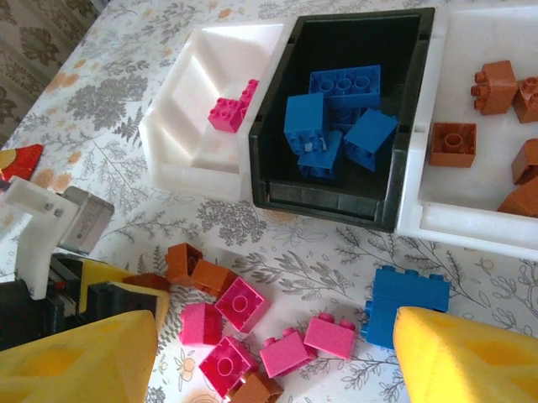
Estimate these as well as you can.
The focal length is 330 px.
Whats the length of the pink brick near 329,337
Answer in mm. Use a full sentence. The length of the pink brick near 329,337 is about 32 mm.
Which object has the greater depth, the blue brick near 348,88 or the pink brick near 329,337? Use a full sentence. Of the blue brick near 348,88 and the pink brick near 329,337, the more remote from the camera is the blue brick.
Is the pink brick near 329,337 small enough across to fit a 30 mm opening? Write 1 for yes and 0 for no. 1
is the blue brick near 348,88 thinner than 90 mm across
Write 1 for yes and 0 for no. 1
